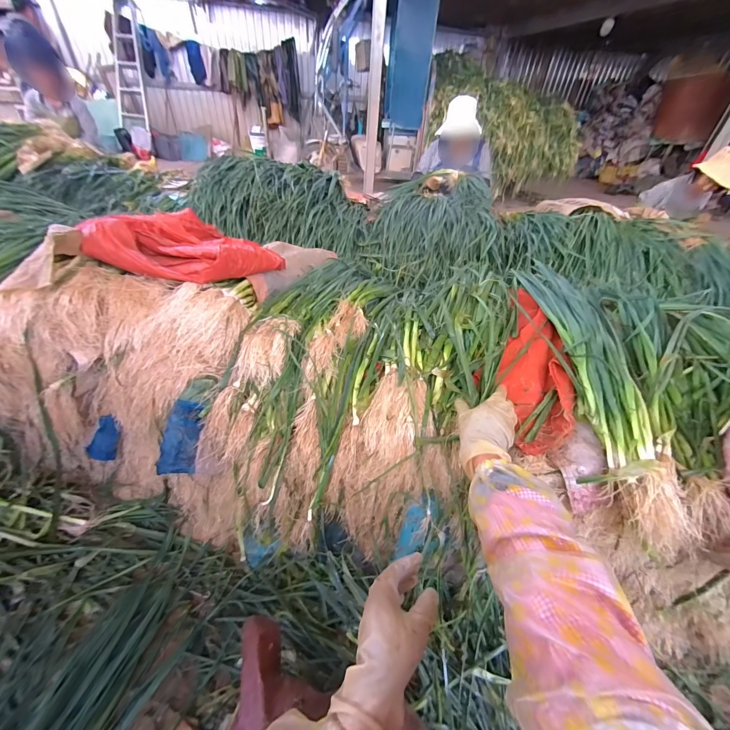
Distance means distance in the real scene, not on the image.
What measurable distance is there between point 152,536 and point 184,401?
44.3cm

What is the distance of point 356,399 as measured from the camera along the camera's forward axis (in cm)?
63.6

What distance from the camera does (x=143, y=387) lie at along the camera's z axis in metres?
0.712

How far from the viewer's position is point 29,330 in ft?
2.102

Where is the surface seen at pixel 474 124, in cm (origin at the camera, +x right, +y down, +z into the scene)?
(74.4, -163.5, 217.1)

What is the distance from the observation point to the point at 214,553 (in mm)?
806

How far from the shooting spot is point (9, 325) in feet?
2.093

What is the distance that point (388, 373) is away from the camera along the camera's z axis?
65.0 centimetres

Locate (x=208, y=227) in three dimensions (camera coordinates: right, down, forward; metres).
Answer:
(-0.477, -0.419, 0.971)

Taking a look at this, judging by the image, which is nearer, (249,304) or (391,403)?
(391,403)

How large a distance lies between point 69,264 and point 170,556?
725 millimetres

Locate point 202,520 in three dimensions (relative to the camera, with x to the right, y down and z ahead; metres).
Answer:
(-0.417, 0.400, 0.821)

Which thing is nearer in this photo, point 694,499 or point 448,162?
point 694,499

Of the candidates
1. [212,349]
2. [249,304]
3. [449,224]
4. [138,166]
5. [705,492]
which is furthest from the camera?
[138,166]

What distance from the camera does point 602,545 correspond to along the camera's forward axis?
52.4 centimetres

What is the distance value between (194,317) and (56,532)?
2.072ft

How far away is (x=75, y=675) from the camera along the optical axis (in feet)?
1.973

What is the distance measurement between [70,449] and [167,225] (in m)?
0.616

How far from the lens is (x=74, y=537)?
0.783 metres

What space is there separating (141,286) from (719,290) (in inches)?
81.32

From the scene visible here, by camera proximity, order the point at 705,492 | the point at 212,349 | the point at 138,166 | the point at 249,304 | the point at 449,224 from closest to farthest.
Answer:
1. the point at 705,492
2. the point at 212,349
3. the point at 249,304
4. the point at 449,224
5. the point at 138,166

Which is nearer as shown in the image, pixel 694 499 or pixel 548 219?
pixel 694 499

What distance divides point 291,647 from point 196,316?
2.271 ft
